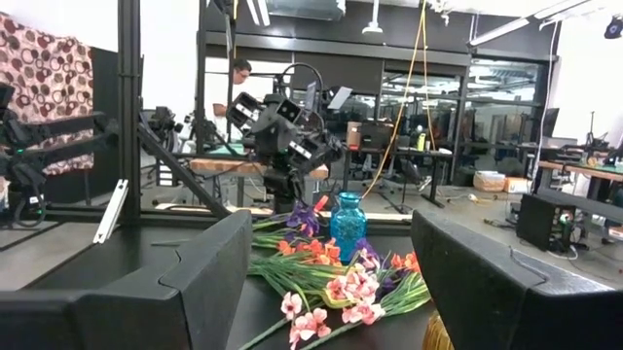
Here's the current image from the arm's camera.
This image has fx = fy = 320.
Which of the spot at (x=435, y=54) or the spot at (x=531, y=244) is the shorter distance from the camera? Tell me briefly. Closer: the spot at (x=531, y=244)
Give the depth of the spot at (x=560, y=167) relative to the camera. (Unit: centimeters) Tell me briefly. Looks like 320 cm.
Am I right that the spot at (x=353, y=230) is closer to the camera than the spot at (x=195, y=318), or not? No
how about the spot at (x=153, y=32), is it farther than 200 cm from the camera Yes
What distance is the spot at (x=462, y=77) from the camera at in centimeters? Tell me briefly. Around 472 cm.
